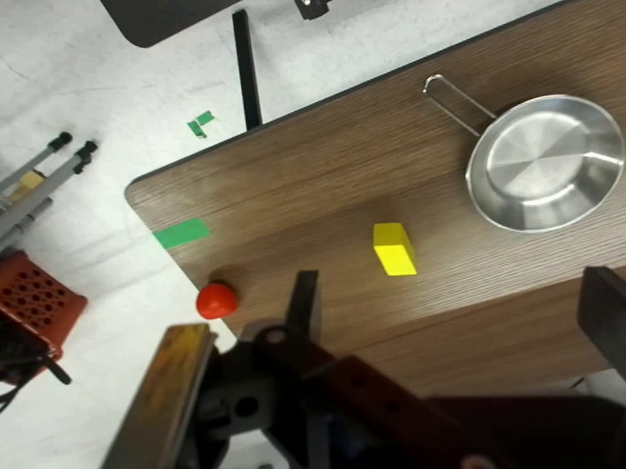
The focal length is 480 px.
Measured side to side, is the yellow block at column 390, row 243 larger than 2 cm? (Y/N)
Y

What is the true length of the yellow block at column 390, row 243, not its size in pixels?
Around 5.3 cm long.

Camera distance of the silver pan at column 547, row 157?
Maybe 43.9 cm.

